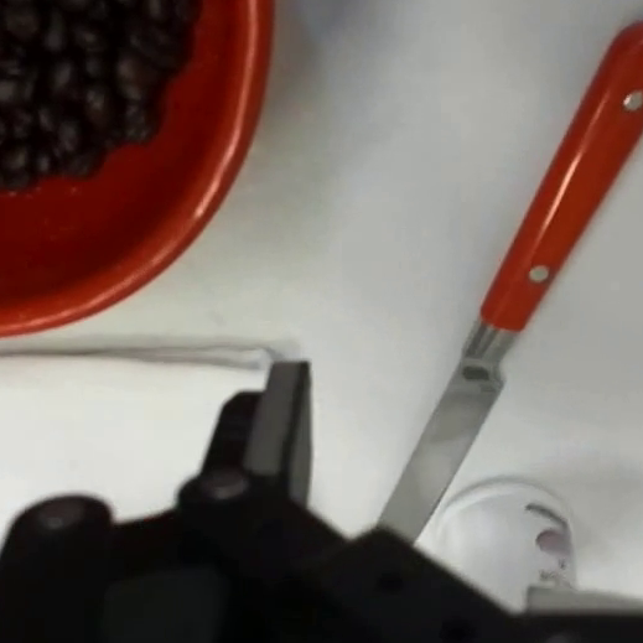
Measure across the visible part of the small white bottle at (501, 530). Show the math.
Real span ≈ 5.0 cm
Edge pixels: (449, 497), (573, 577)
Span in the image = √((573 - 449)² + (577 - 497)²) = 148 px
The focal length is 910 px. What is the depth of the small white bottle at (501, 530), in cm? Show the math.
Depth = focal length × real span / span in the image = 910 × 5.0 / 148 = 30.7 cm
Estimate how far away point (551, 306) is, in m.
0.26
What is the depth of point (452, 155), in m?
0.24
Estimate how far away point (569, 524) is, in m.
0.30
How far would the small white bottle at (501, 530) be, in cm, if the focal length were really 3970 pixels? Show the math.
Depth = focal length × real span / span in the image = 3970 × 5.0 / 148 = 134.1 cm
